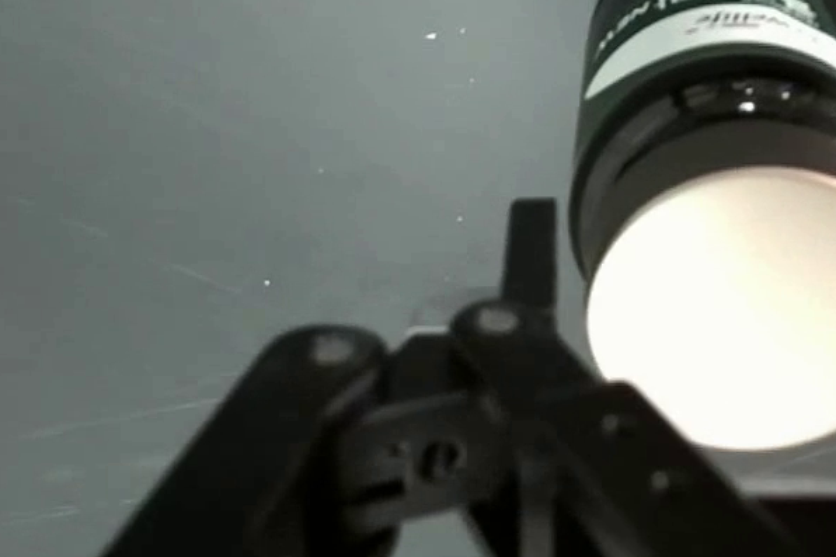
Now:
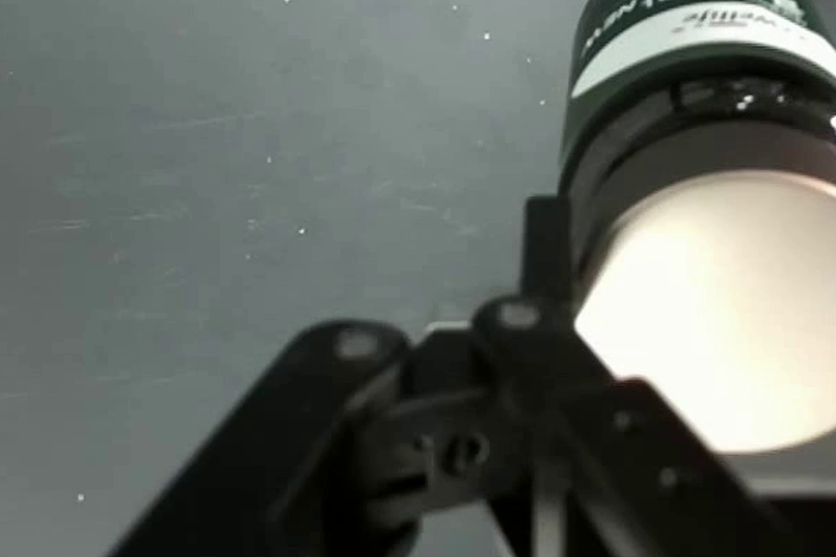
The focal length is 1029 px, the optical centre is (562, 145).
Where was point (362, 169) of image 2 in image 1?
hidden
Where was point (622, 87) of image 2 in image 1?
moved
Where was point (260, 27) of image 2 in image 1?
[243, 311]
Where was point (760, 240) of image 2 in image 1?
moved
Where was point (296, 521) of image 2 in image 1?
on the gripper
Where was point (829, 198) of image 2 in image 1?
moved
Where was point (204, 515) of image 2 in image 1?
on the gripper
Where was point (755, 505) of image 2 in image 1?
on the gripper
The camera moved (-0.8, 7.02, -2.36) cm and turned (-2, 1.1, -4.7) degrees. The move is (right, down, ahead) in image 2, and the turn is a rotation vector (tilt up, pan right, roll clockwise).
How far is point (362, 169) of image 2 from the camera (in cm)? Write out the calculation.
Same point in image 1: hidden, so can't triangulate
Estimated depth ≈ 36.1 cm
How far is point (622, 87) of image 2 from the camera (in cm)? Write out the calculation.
Same point in image 1: it moved, so can't triangulate
Estimated depth ≈ 18.5 cm
